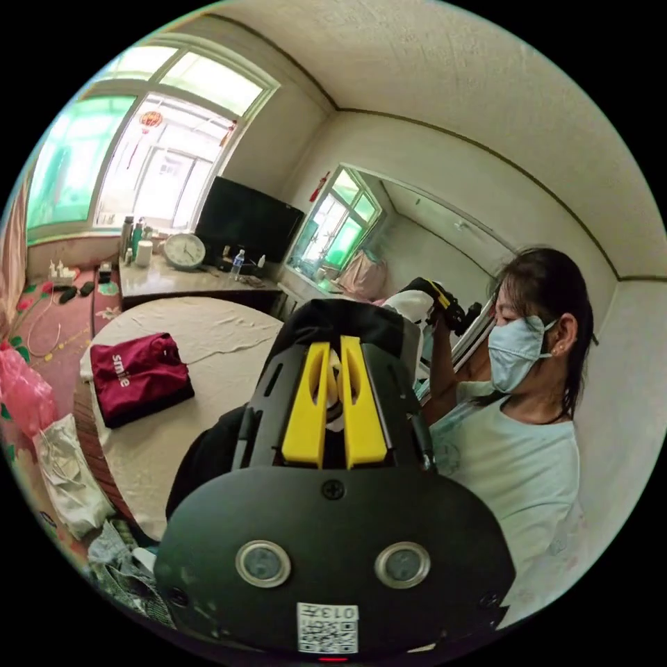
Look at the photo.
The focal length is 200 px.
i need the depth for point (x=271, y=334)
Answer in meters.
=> 1.197 m
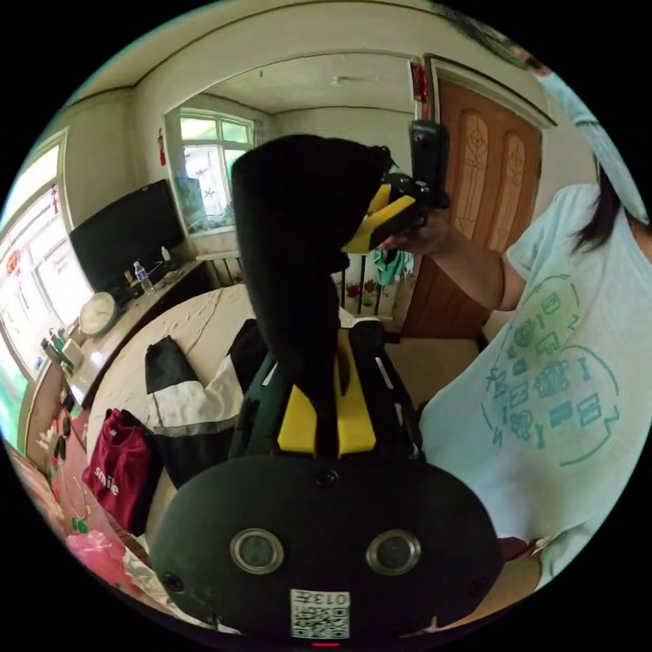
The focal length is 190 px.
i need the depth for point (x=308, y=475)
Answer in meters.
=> 0.047 m
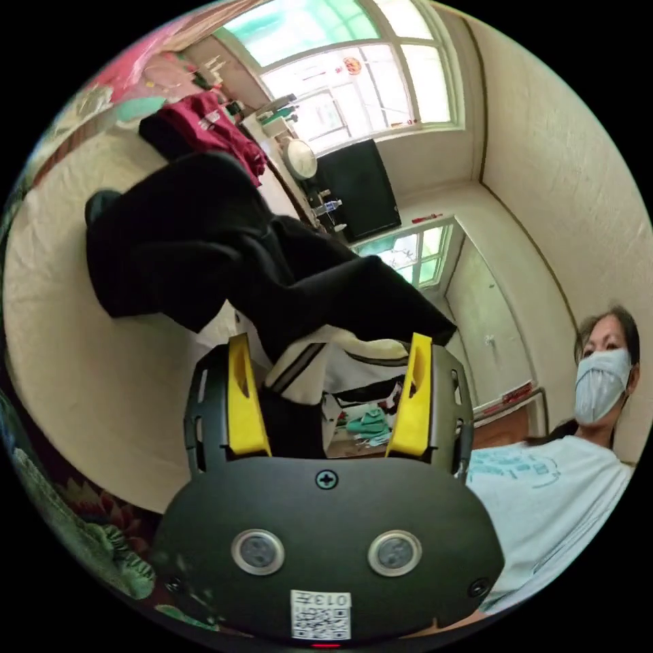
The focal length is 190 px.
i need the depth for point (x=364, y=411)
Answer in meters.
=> 1.292 m
